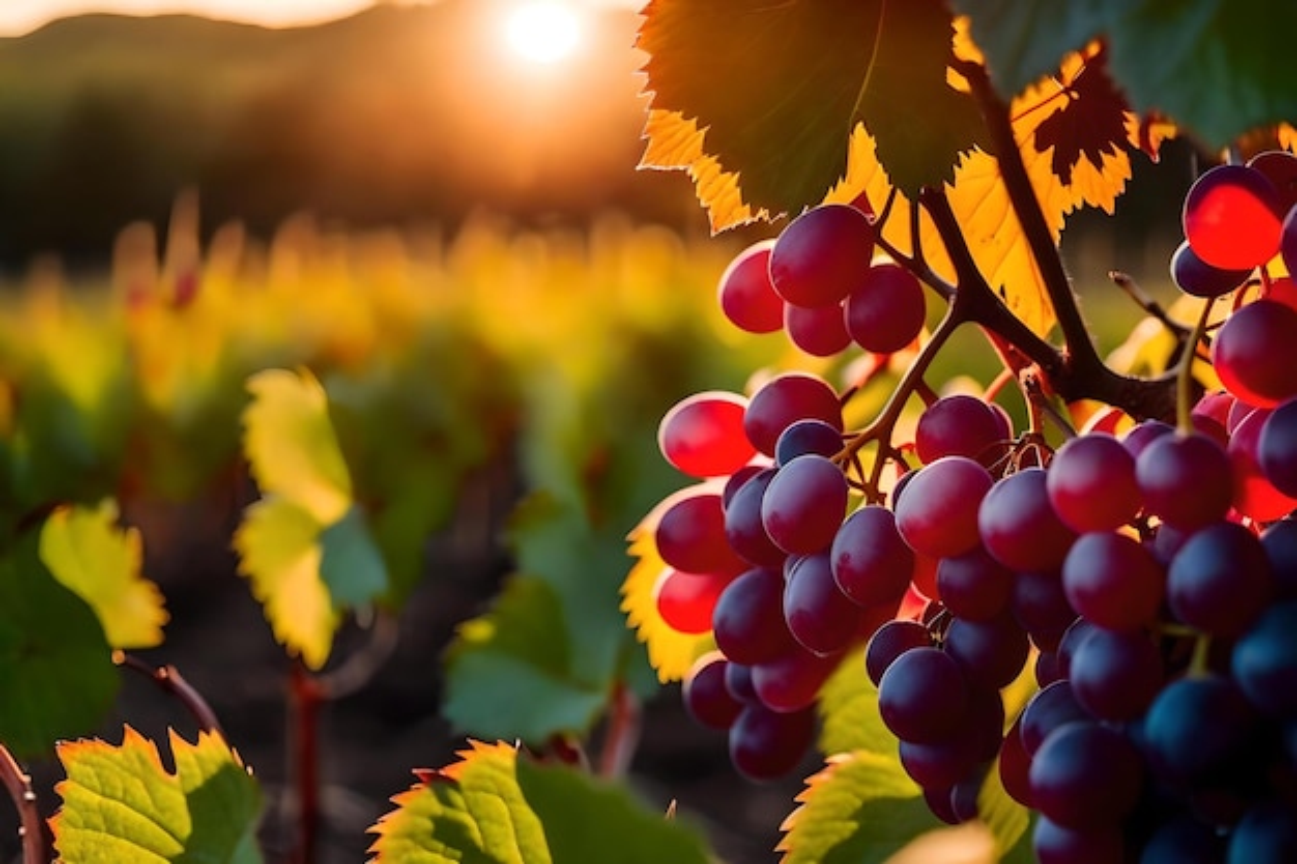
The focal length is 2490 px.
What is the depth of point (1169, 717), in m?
0.44
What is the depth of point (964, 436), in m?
0.51
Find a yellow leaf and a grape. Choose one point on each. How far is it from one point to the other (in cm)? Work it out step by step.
Yellow leaf: at (289, 577), depth ≈ 96.0 cm
Grape: at (1219, 579), depth ≈ 44.4 cm
Offset in the image plane ≈ 24.3 cm
Depth offset = 96.0 − 44.4 = 51.6 cm
Distance = √(offset in the image plane² + depth offset²) = √(24.3² + 51.6²) = 57.0 cm
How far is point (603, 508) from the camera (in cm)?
104.8
